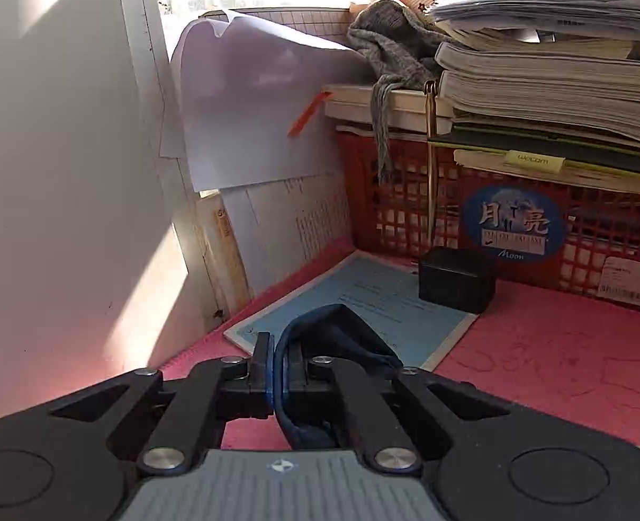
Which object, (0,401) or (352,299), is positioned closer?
(0,401)

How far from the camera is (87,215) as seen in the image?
237mm

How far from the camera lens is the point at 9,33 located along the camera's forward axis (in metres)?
0.159

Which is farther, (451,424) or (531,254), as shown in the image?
(531,254)

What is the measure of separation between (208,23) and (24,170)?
18.1cm

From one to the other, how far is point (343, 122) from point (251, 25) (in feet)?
0.531

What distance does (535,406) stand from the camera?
0.224 metres

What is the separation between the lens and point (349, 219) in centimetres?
45.1

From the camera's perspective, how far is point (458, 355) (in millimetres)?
282

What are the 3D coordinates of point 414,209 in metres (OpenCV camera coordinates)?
(0.097, -0.051, 0.393)

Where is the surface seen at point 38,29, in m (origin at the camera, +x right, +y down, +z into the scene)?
(-0.178, -0.149, 0.174)

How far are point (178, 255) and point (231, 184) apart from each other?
0.253 feet

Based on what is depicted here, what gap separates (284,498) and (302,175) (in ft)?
1.172

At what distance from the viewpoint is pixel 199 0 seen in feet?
0.928

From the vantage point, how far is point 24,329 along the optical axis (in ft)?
0.693

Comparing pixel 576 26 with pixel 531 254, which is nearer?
pixel 576 26

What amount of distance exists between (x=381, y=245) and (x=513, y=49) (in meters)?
0.256

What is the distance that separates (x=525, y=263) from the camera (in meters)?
0.336

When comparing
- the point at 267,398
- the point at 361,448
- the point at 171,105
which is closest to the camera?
the point at 361,448

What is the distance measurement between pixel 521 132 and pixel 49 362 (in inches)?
14.95

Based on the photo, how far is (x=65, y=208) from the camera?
223 mm

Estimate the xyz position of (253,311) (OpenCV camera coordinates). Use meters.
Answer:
(-0.062, 0.048, 0.364)

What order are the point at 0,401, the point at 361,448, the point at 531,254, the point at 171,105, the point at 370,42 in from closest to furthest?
the point at 361,448 < the point at 0,401 < the point at 171,105 < the point at 531,254 < the point at 370,42
